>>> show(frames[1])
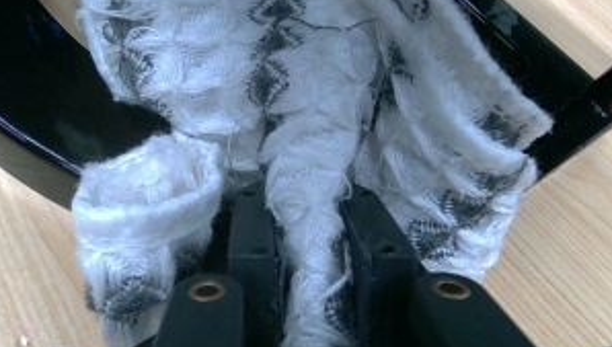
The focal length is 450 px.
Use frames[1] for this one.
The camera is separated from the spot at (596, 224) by 17.6 cm.
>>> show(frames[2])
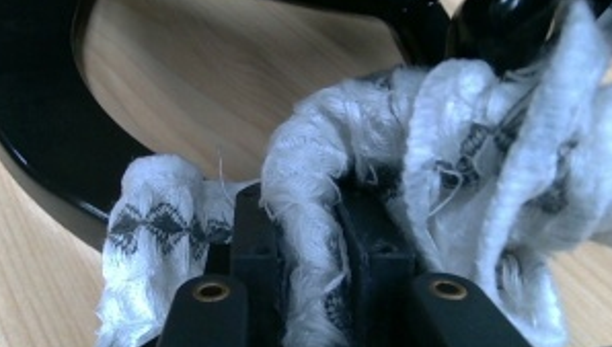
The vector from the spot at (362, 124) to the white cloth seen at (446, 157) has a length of 1.9 cm.
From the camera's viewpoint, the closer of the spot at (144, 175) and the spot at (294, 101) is the spot at (144, 175).
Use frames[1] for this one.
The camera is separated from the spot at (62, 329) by 9.5 cm.
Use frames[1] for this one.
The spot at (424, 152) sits 9.7 cm from the camera.
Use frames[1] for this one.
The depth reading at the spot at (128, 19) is 8.5 cm.
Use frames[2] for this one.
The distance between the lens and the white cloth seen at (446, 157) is 9.7 cm.
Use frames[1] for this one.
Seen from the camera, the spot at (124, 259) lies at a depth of 7.3 cm.
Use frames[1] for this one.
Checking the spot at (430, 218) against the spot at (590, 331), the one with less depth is the spot at (430, 218).
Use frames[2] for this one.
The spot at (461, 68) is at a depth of 9.8 cm.
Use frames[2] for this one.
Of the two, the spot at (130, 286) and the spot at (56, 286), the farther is the spot at (56, 286).
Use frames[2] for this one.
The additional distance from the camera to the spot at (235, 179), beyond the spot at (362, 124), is 8.3 cm.
